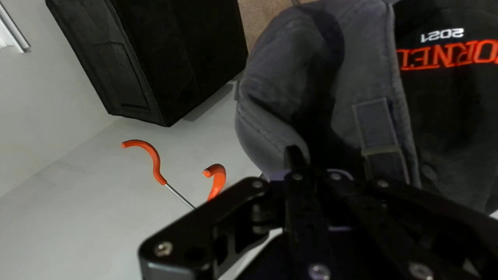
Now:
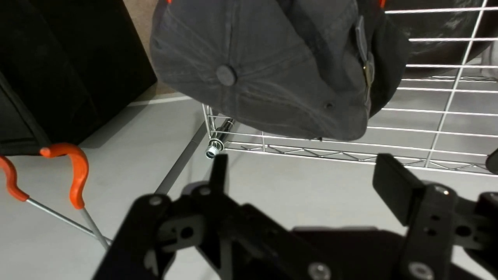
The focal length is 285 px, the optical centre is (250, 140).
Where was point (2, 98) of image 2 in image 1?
[130, 71]
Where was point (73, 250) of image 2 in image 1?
[173, 213]
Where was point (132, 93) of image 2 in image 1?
[228, 75]
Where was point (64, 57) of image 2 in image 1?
[180, 40]
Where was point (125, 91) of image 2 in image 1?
[222, 73]
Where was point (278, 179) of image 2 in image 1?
hidden
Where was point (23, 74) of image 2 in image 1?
[149, 54]
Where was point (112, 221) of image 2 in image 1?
[205, 196]
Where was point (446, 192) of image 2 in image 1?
on the gripper
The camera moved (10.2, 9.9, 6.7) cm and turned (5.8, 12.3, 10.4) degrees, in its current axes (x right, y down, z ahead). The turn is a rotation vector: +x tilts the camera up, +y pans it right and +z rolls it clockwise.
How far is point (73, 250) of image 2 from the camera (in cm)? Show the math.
In image 1: (173, 213)
Lens distortion: small
With the camera's turn undone = (173, 213) rotated by (-5.8, -12.3, -10.4) degrees = (118, 273)
Shift in x = 118 − 73 = 45 px
Pixels from centre = 118 − 250 = -132 px
Depth = (focal length × move right − pixels from centre × move ahead) / shift = (285 × 10.2 − (-132) × 6.7) / 45 = (2907 − (-884.4)) / 45 = 3791.4 / 45 = 84.3 cm
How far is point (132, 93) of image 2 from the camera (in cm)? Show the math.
In image 1: (228, 75)
Lens distortion: small
With the camera's turn undone = (228, 75) rotated by (-5.8, -12.3, -10.4) degrees = (156, 113)
Shift in x = 156 − 132 = 24 px
Pixels from centre = 156 − 250 = -94 px
Depth = (focal length × move right − pixels from centre × move ahead) / shift = (285 × 10.2 − (-94) × 6.7) / 24 = (2907 − (-629.8)) / 24 = 3536.8 / 24 = 147.4 cm
